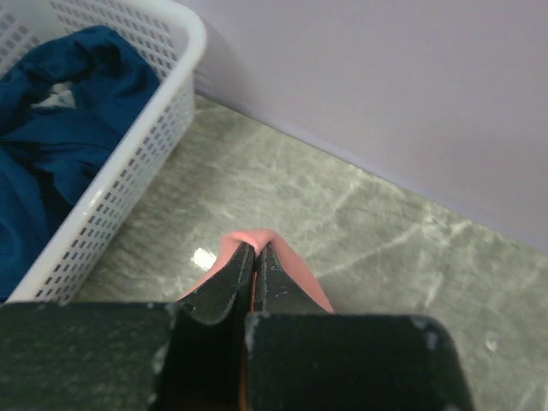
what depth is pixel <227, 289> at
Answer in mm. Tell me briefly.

The depth of pixel <227, 289> is 89 millimeters.

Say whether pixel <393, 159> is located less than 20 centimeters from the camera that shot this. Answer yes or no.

No

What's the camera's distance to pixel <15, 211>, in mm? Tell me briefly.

Looking through the camera, pixel <15, 211> is about 241 millimeters away.

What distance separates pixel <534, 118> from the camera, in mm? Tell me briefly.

Pixel <534, 118> sits 184 millimeters from the camera.

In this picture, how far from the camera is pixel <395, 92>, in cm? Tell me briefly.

The distance from the camera to pixel <395, 92> is 22.3 centimeters.

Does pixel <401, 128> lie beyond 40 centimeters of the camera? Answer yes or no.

No

